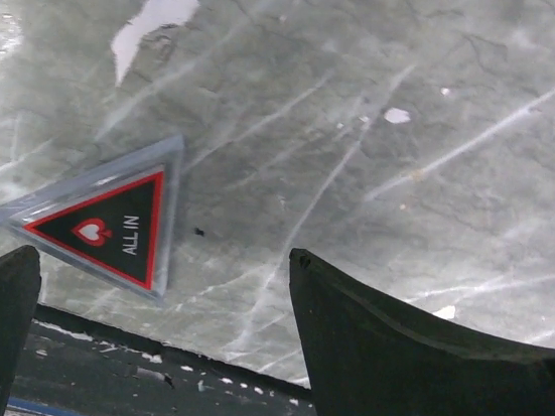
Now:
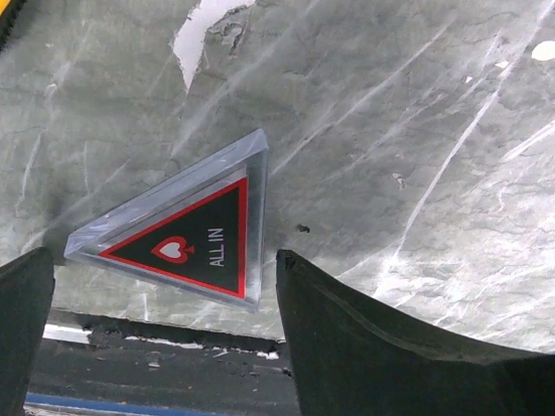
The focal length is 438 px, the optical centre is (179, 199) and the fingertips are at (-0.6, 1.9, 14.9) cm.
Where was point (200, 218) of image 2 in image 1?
[119, 204]
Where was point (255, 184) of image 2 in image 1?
[168, 181]
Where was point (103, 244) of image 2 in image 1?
[28, 218]
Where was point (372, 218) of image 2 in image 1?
[257, 233]
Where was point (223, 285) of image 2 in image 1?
[133, 275]
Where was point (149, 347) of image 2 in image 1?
[40, 331]
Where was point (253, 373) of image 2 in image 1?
[136, 376]
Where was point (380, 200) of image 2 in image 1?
[265, 218]
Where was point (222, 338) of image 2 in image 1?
[111, 333]
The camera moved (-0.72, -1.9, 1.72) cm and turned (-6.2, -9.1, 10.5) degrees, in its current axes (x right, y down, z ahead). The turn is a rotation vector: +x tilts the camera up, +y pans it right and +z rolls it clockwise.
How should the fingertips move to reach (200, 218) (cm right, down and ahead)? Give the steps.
Match in image 1: (119, 204)
Lens distortion: small
Without the rotation = (119, 204) rotated by (6.2, 9.1, -10.5) degrees = (186, 161)
Parallax in y = 161 - 218 = -57 px
Pixels from centre = 161 - 199 = -38 px
Depth = (focal length * move down - pixels from centre * move ahead) / parallax = (438 * (-1.9) - (-38) * 1.72) / (-57) = (-832.2 - (-65.36)) / (-57) = -766.84 / (-57) = 13.5 cm
Right of the camera = (x - centre x) * depth / focal length = (200 - 179) * 13.5 / 438 = 0.6 cm
Down from the camera = (y - centre y) * depth / focal length = (218 - 199) * 13.5 / 438 = 0.6 cm
Offset = (right, down, depth) - fingertips = (0.6, 0.6, 13.5) - (-0.6, 1.9, 14.9) = (1.2, -1.3, -1.4) cm
Is that point where the fingertips would close? no
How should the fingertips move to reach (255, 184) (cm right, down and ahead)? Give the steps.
Match in image 1: (168, 181)
Lens distortion: small
Without the rotation = (168, 181) rotated by (6.2, 9.1, -10.5) degrees = (230, 129)
Parallax in y = 129 - 184 = -55 px
Pixels from centre = 129 - 199 = -70 px
Depth = (focal length * move down - pixels from centre * move ahead) / parallax = (438 * (-1.9) - (-70) * 1.72) / (-55) = (-832.2 - (-120.4)) / (-55) = -711.8 / (-55) = 12.9 cm
Right of the camera = (x - centre x) * depth / focal length = (255 - 179) * 12.9 / 438 = 2.2 cm
Down from the camera = (y - centre y) * depth / focal length = (184 - 199) * 12.9 / 438 = -0.4 cm
Offset = (right, down, depth) - fingertips = (2.2, -0.4, 12.9) - (-0.6, 1.9, 14.9) = (2.8, -2.3, -2.0) cm
Is that point where the fingertips would close? no
